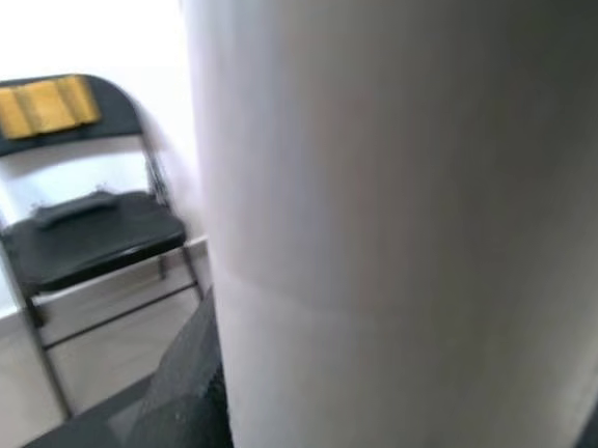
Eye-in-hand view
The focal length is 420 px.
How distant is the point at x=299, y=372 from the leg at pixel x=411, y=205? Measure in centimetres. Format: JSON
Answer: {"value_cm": 3.1}
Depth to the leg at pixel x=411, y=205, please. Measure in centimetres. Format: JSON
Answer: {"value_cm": 5.0}
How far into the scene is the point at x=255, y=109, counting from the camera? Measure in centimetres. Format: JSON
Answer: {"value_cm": 5.8}
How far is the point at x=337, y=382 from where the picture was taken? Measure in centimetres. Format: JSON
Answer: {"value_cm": 6.2}
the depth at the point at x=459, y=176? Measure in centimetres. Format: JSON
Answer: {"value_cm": 4.7}
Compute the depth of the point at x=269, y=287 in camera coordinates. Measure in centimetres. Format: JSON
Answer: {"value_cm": 6.2}
